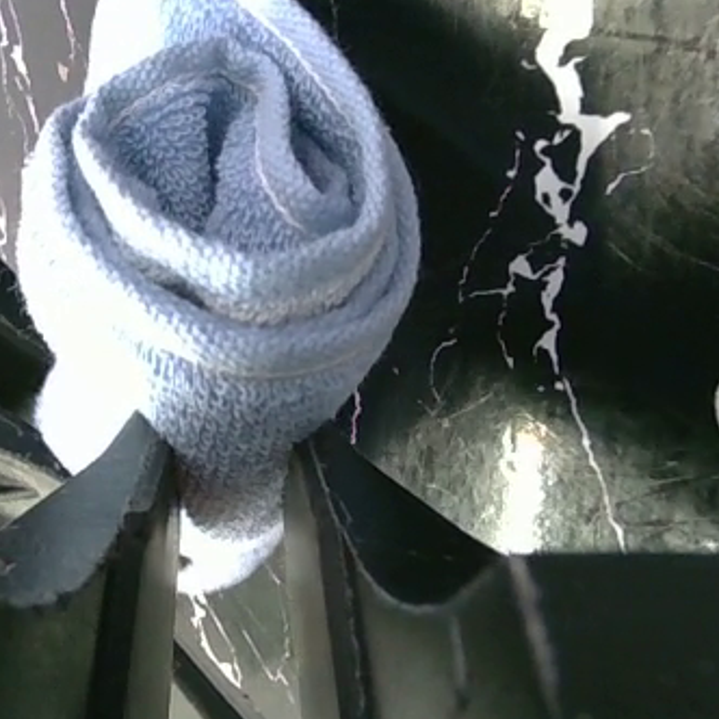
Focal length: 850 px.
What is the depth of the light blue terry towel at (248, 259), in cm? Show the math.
Real span ≈ 5.5 cm
Endpoints: (22, 180), (402, 313)
Apparent span = √((402 − 22)² + (313 − 180)²) = 403 px
Distance = focal length × real span ÷ apparent span = 850 × 5.5 ÷ 403 = 11.6 cm
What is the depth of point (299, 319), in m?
0.11
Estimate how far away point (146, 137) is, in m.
0.12
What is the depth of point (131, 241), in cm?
11.0
